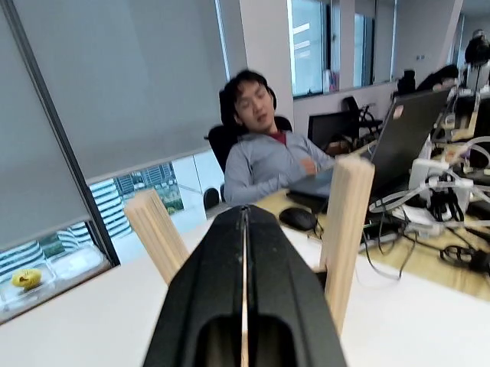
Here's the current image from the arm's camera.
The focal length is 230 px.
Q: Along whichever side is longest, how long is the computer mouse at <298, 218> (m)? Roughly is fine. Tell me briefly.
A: Lengthwise, the computer mouse at <298, 218> comes in at around 0.09 m.
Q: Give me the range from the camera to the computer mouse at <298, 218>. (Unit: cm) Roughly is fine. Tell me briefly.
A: Relative to the camera, the computer mouse at <298, 218> sits at a depth of 59 cm.
